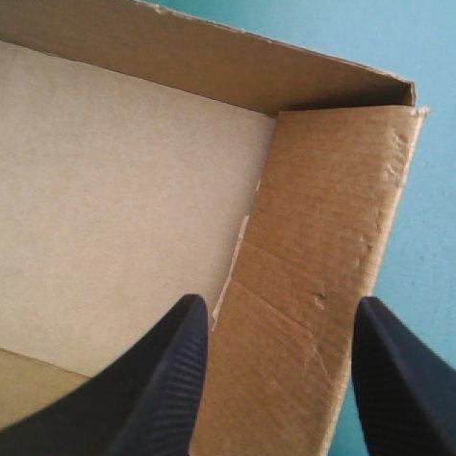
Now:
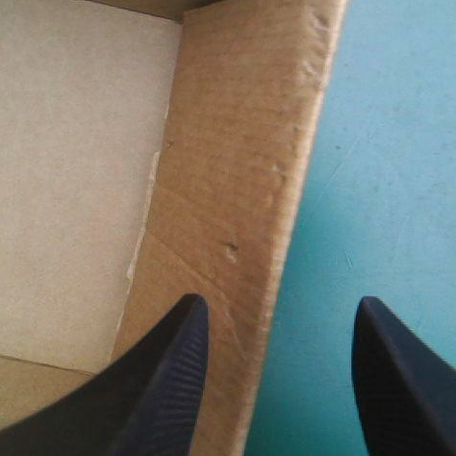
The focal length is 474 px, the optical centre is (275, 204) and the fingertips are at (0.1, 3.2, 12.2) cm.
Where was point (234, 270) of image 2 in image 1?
[322, 315]
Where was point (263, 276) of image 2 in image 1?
[349, 321]
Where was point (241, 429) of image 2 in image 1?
[326, 442]
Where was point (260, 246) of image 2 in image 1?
[347, 297]
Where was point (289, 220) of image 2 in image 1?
[372, 279]
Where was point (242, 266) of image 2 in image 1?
[330, 312]
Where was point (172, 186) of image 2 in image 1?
[261, 244]
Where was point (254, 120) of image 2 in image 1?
[343, 202]
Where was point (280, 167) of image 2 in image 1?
[366, 239]
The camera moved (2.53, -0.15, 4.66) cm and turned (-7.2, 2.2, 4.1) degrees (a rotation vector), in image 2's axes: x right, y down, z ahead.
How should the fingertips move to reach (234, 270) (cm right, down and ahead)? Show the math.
In image 1: (322, 315)
Lens distortion: small
Corrected for the turn = (322, 315) rotated by (7.2, -2.2, -4.1) degrees = (308, 251)
Disparity in x = 308 - 234 = 74 px
Pixels from centre = 308 - 275 = 33 px
Depth = (focal length · move right - pixels from centre · move ahead) / disparity = (474 · 2.53 - 33 · 4.66) / 74 = (1199.22 - 153.78) / 74 = 1045.44 / 74 = 14.1 cm
Right of the camera = (x - centre x) · depth / focal length = (234 - 275) · 14.1 / 474 = -1.2 cm
Down from the camera = (y - centre y) · depth / focal length = (270 - 204) · 14.1 / 474 = 2.0 cm
Offset = (right, down, depth) - fingertips = (-1.2, 2.0, 14.1) - (0.1, 3.2, 12.2) = (-1.3, -1.2, 1.9) cm
Between the fingers? no
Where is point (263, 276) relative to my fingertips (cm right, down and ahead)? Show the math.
In image 1: (349, 321)
Lens distortion: small
Corrected for the turn = (349, 321) rotated by (7.2, -2.2, -4.1) degrees = (335, 254)
Disparity in x = 335 - 263 = 72 px
Pixels from centre = 335 - 275 = 60 px
Depth = (focal length · move right - pixels from centre · move ahead) / disparity = (474 · 2.53 - 60 · 4.66) / 72 = (1199.22 - 279.6) / 72 = 919.62 / 72 = 12.8 cm
Right of the camera = (x - centre x) · depth / focal length = (263 - 275) · 12.8 / 474 = -0.3 cm
Down from the camera = (y - centre y) · depth / focal length = (276 - 204) · 12.8 / 474 = 1.9 cm
Offset = (right, down, depth) - fingertips = (-0.3, 1.9, 12.8) - (0.1, 3.2, 12.2) = (-0.4, -1.3, 0.6) cm
Between the fingers? maybe
